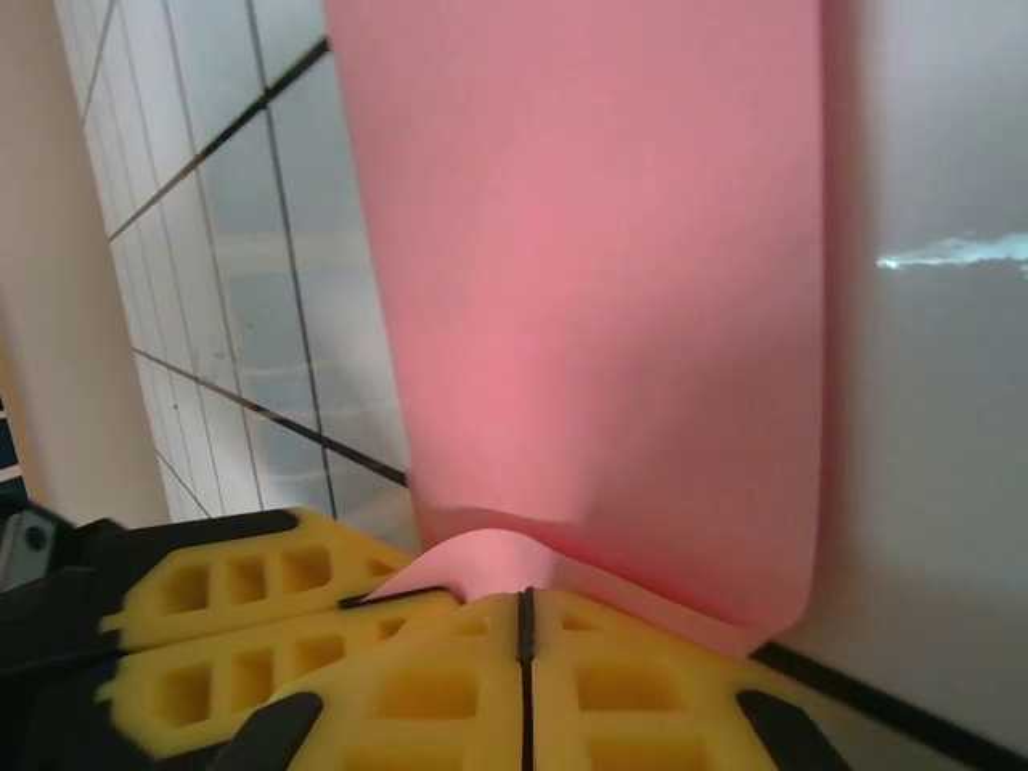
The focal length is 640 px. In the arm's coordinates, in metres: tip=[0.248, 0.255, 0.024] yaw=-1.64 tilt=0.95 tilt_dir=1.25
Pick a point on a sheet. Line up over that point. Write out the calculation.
Sheet: pixel (611, 289)
Going straight down, the gripper lands at: (585, 599)
Error right in the picture ≈ 0.004 m
Error up in the picture ≈ 0.048 m
Picture right, in the arm's axes = (cos(yaw), sin(yaw)) = (cos(-1.64), sin(-1.64)) = (-0.069, -0.998)
Picture up, in the arm's axes = (-sin(yaw), cos(yaw)) = (0.998, -0.069)
Move = error right · picture right + error up · picture up = 0.004 · (-0.069, -0.998) + 0.048 · (0.998, -0.069) = (0.048, -0.007) m
Goal = tip + move = (0.248, 0.255) + (0.048, -0.007) = (0.296, 0.248) m
Distance to move = √(0.048² + (-0.007)²) = 0.049 m
Already lined up (within 0.02 m)? 0.049 ≥ 0.02, so no
